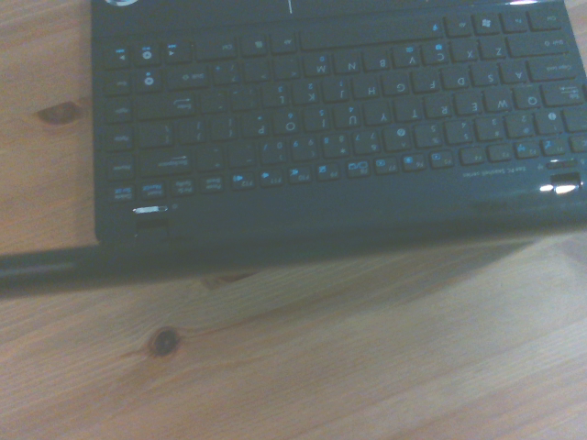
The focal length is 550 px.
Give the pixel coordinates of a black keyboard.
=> 322,119
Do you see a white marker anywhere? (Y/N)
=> N
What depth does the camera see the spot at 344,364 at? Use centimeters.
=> Approximately 31.7 centimetres.
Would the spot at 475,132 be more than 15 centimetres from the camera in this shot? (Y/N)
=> Y
